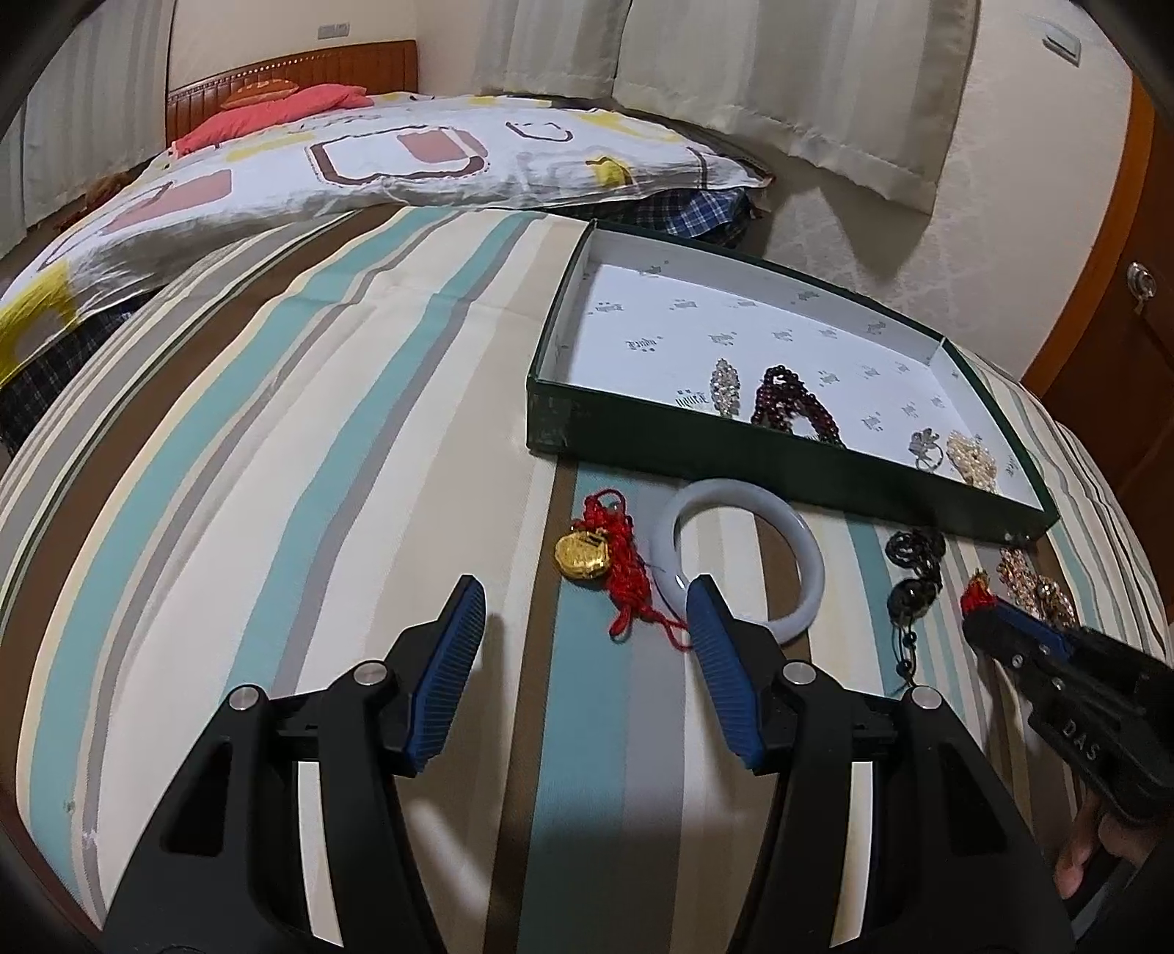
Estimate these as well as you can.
In this wrist-camera image, is the box seen at (646, 312) farther from the camera than the gold charm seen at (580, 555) or closer to it?
Answer:
farther
For reaching the box seen at (646, 312), does the gold charm go up or down in the picture?
Answer:
up
Is the width of the gold charm over 4.2 cm? Yes or no?
Answer:
no
